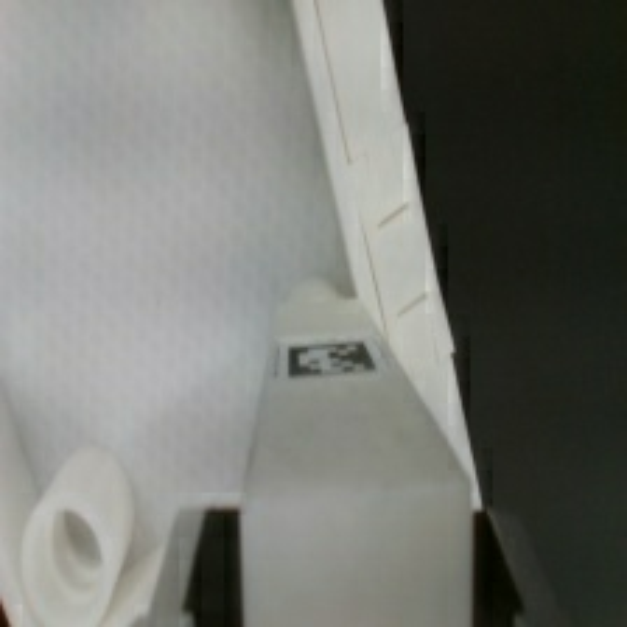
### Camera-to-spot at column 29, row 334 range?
17.7cm

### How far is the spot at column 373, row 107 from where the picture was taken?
15.0cm

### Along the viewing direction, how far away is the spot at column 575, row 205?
18.6cm

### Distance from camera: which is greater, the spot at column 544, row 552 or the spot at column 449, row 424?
the spot at column 544, row 552

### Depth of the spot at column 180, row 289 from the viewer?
17.9cm

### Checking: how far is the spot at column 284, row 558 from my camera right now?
6.4cm

